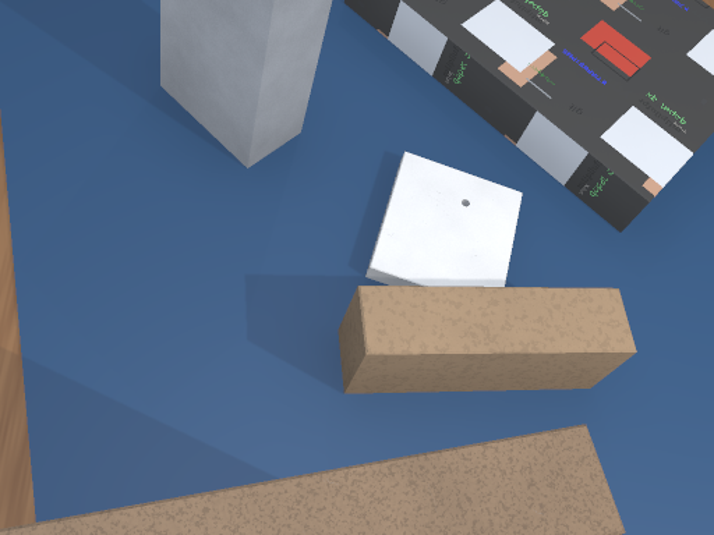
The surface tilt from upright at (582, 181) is 0°.
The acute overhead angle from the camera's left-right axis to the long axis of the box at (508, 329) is 6°.
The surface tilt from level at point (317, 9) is 90°.
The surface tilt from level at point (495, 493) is 0°.
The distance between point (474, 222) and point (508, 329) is 3.3 inches.
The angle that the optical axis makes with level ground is 58°.
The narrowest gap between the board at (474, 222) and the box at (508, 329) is 0.2 inches.
